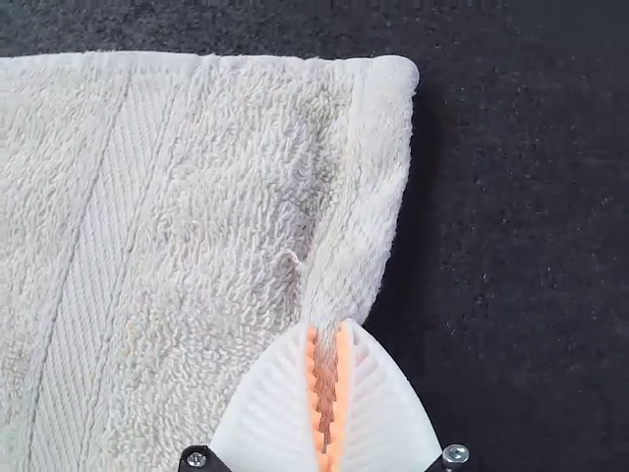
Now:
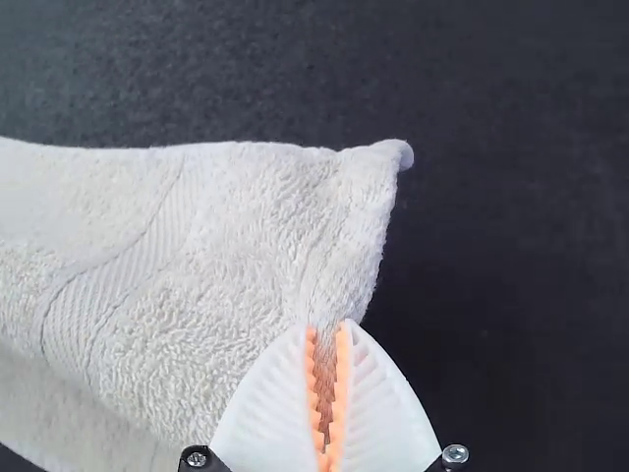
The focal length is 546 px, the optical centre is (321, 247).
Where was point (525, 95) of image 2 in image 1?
[513, 192]
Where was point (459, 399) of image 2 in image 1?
out of view
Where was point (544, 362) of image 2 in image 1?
out of view
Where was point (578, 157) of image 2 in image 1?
[598, 305]
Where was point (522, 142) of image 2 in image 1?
[508, 284]
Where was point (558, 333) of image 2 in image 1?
out of view
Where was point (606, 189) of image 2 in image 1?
out of view
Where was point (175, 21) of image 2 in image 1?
out of view
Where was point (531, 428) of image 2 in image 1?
out of view
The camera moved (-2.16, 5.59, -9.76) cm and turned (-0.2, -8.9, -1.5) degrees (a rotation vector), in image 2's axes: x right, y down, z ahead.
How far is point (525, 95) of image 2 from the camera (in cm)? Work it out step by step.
In image 1: (513, 192)
Lens distortion: too large to triangulate
Depth by eye ≈ 22.4 cm
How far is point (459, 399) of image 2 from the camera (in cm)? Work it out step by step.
In image 1: out of view, so can't triangulate
Depth by eye ≈ 18.8 cm
